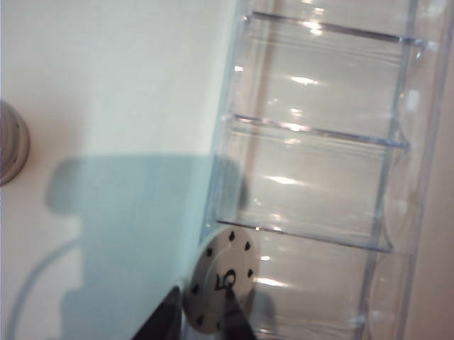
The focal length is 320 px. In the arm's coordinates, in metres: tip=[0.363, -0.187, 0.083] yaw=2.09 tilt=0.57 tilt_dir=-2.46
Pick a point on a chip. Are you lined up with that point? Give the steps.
Chip: pixel (220, 287)
Where the gripper would land: (206, 290)
Error right in the image ~ 0.003 m
Error up in the image ~ -0.001 m
Image right, in the arm's axes = (cos(yaw), sin(yaw)) = (cos(2.09), sin(2.09)) = (-0.496, 0.868)
Image up, in the arm's axes = (-sin(yaw), cos(yaw)) = (-0.868, -0.496)
Move = error right * image right + error up * image up = 0.003 * (-0.496, 0.868) + (-0.001) * (-0.868, -0.496) = (-0.001, 0.003) m
New position = tip + move = (0.363, -0.187) + (-0.001, 0.003) = (0.362, -0.184) m
Distance to move = sqrt((-0.001)**2 + 0.003**2) = 0.003 m
Lined up (within 0.02 m)? 0.003 < 0.02, so yes
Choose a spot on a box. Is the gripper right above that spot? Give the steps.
Box: pixel (318, 177)
Where the gripper would land: (206, 290)
Error right in the image ~ 0.040 m
Error up in the image ~ 0.038 m
Image right, in the arm's axes = (cos(yaw), sin(yaw)) = (cos(2.09), sin(2.09)) = (-0.496, 0.868)
Image up, in the arm's axes = (-sin(yaw), cos(yaw)) = (-0.868, -0.496)
Move = error right * image right + error up * image up = 0.040 * (-0.496, 0.868) + 0.038 * (-0.868, -0.496) = (-0.053, 0.016) m
New position = tip + move = (0.363, -0.187) + (-0.053, 0.016) = (0.310, -0.171) m
Distance to move = sqrt((-0.053)**2 + 0.016**2) = 0.055 m
Lined up (within 0.02 m)? 0.055 >= 0.02, so no
